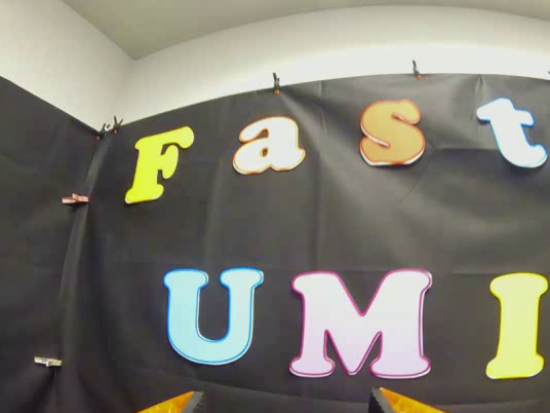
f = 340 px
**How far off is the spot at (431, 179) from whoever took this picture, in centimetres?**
75.7

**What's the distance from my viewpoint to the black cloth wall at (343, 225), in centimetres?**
77.5

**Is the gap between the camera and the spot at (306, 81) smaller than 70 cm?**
No.

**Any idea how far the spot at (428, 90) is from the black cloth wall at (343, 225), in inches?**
21.9

